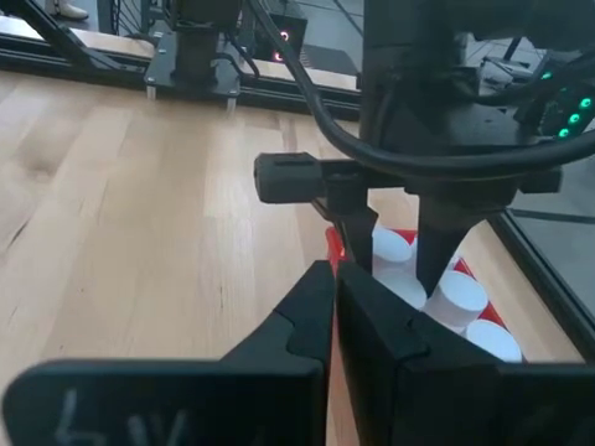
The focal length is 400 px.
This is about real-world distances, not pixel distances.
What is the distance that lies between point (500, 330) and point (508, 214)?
0.25 meters

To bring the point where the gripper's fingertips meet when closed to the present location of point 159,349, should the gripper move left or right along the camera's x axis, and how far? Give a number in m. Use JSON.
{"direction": "left", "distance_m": 0.105}

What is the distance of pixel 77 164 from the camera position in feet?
1.32

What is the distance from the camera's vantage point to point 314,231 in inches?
15.95

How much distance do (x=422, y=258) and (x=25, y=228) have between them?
1.036ft

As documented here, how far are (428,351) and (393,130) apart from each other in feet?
0.59

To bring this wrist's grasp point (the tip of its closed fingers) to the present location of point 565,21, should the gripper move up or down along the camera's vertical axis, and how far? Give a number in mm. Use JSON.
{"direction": "up", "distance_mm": 98}

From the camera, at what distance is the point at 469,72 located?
0.711 ft

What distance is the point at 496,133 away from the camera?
17.9cm

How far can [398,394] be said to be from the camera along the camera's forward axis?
0.06 metres

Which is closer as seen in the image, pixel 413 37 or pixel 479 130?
pixel 479 130

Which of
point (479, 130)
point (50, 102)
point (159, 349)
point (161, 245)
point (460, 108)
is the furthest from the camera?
point (50, 102)

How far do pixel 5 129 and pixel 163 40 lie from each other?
28.5 centimetres

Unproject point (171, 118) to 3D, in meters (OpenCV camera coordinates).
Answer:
(-0.163, -0.135, 0.514)

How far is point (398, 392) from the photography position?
6.2cm

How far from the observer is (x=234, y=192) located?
42.5 centimetres

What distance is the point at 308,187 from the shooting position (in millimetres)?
215

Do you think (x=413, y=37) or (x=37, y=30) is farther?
(x=37, y=30)

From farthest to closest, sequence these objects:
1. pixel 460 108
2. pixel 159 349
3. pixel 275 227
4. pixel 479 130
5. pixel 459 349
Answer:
pixel 275 227, pixel 159 349, pixel 460 108, pixel 479 130, pixel 459 349

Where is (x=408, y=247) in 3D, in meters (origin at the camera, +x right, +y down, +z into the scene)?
(0.084, 0.018, 0.302)

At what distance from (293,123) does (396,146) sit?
0.38 meters

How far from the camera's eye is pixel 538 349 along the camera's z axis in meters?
0.35

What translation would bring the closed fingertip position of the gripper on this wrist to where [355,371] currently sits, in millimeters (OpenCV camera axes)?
(3, 14, -21)

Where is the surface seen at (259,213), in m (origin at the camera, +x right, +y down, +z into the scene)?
(-0.039, -0.009, 0.407)

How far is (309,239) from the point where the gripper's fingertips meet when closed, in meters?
0.28

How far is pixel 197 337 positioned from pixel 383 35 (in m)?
0.23

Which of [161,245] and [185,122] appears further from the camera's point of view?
[185,122]
